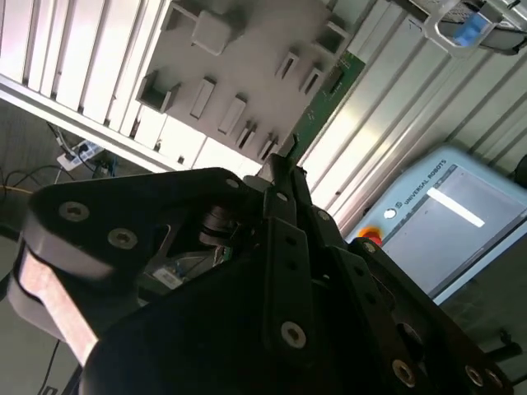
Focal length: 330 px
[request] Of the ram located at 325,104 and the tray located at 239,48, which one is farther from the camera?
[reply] tray
